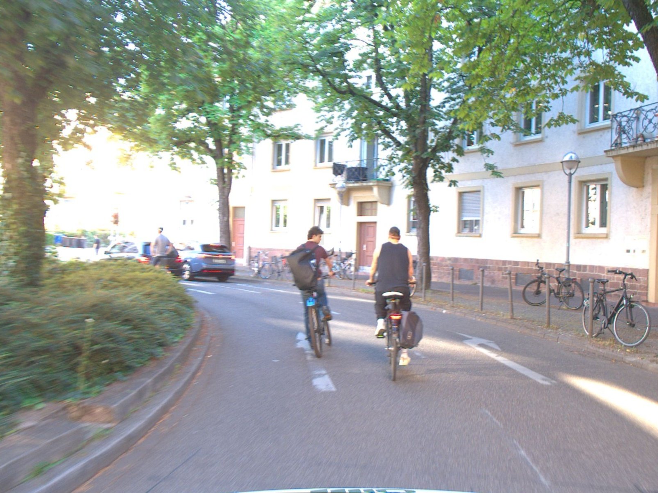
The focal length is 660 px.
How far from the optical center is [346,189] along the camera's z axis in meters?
30.8

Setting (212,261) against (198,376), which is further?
(212,261)

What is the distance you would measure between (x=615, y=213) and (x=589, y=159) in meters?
1.90

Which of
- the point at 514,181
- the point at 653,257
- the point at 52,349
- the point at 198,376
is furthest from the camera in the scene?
the point at 514,181

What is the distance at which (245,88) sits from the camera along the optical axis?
12.1 metres

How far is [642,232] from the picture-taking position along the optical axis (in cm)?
1783

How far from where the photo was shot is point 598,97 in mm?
20276

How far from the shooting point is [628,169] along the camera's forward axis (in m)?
17.6

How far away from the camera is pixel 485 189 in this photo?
24.3 m

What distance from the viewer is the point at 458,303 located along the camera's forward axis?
17.8 m

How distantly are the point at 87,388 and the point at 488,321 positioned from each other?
1017 centimetres

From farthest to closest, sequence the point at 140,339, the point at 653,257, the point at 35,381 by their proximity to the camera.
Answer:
the point at 653,257
the point at 140,339
the point at 35,381

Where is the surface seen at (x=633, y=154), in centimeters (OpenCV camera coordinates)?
(804, -233, 1754)

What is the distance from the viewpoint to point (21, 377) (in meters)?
5.25

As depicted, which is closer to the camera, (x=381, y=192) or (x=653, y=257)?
(x=653, y=257)

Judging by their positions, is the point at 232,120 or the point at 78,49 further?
the point at 232,120

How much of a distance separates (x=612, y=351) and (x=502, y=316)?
475cm

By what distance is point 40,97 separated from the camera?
435 inches

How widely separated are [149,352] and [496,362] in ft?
15.2

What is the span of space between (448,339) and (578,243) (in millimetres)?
10645

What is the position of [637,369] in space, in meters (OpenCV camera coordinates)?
(4.13, 1.57, 8.90)

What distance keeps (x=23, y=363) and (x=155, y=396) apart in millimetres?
1233

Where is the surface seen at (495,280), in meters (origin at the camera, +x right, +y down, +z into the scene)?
(5.94, 1.16, 23.69)
